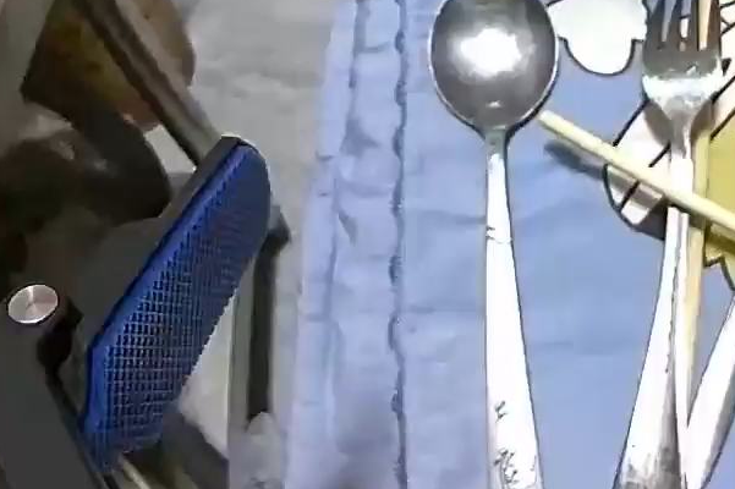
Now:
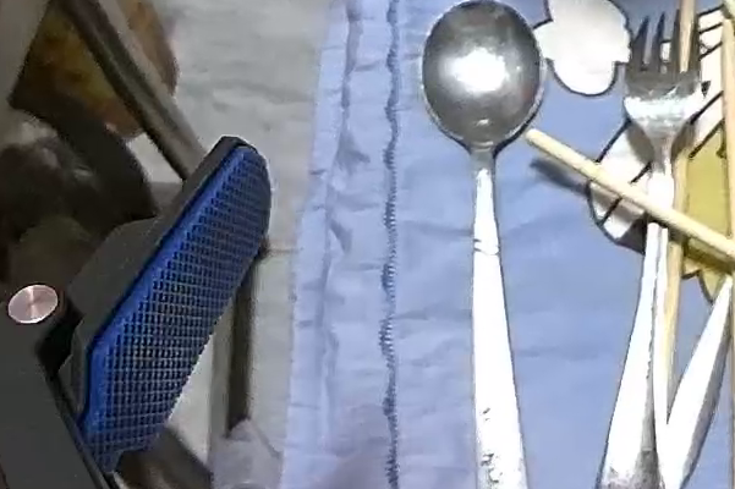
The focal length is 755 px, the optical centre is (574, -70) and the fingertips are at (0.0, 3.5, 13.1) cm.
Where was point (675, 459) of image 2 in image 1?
[697, 455]
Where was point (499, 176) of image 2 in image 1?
[512, 161]
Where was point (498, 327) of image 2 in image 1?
[511, 319]
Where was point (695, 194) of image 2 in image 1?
[716, 177]
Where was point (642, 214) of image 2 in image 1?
[661, 198]
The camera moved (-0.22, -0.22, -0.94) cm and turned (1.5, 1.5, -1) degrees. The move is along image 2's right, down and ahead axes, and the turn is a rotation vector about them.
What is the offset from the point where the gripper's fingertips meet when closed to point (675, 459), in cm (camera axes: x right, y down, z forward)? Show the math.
In image 1: (697, 455)
Lens distortion: too large to triangulate
Depth by eye ~ 15.3 cm
Right of the camera ~ 2.5 cm
Down from the camera ~ 13.2 cm
Offset = (right, down, depth) - fingertips = (2.5, 13.2, 15.3) - (0.0, 3.5, 13.1) = (2.5, 9.7, 2.2) cm
Between the fingers? no
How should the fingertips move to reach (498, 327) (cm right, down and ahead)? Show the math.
In image 1: (511, 319)
Lens distortion: too large to triangulate
Depth by eye ~ 18.0 cm
Right of the camera ~ -2.0 cm
Down from the camera ~ 10.5 cm
Offset = (right, down, depth) - fingertips = (-2.0, 10.5, 18.0) - (0.0, 3.5, 13.1) = (-2.0, 7.0, 4.9) cm
Between the fingers? no
